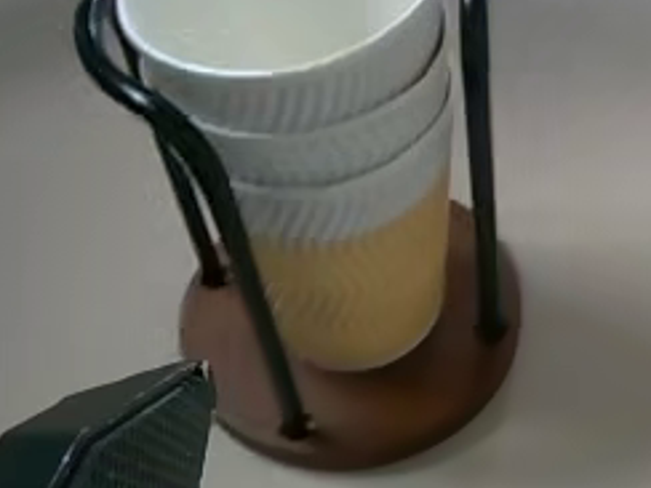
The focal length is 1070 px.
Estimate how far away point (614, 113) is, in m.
0.368
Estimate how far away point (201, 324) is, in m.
0.314
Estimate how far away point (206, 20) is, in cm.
23.9
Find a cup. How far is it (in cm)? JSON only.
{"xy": [281, 6], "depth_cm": 24.6}
